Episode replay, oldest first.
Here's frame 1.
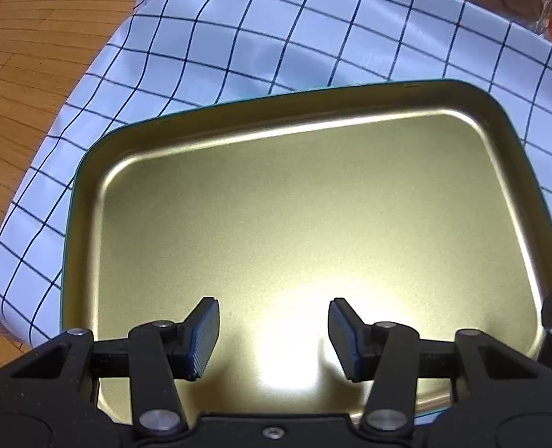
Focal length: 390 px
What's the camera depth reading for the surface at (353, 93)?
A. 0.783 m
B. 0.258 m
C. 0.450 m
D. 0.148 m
B
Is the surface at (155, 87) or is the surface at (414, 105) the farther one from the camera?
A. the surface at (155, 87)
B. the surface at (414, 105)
A
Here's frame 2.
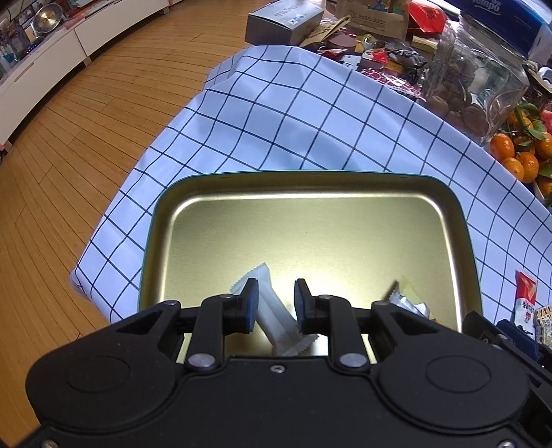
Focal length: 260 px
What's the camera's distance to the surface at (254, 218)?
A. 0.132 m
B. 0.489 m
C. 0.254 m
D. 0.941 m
C
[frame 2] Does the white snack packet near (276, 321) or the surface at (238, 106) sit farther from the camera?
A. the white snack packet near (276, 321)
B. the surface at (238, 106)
B
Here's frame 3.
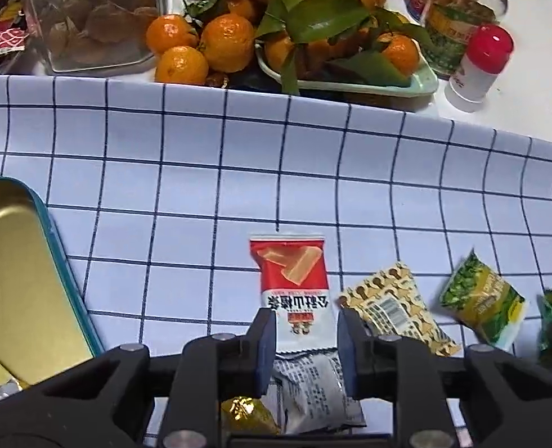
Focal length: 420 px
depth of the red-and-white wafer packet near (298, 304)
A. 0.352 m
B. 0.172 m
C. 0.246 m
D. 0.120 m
C
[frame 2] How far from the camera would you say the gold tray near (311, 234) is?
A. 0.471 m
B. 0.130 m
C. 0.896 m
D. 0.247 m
D
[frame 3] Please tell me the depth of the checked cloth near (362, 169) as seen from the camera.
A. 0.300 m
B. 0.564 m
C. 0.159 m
A
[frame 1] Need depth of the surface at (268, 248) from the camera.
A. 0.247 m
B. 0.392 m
A
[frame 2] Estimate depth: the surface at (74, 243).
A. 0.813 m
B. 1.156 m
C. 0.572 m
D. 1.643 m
C
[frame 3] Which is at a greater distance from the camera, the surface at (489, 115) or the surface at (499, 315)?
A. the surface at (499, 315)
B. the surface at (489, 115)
B
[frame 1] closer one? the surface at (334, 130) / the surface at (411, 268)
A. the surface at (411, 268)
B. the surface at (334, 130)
A
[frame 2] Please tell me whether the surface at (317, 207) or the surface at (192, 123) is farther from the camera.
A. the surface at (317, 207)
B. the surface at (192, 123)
B
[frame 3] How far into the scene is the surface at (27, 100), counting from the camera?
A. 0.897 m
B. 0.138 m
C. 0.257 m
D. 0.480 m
C
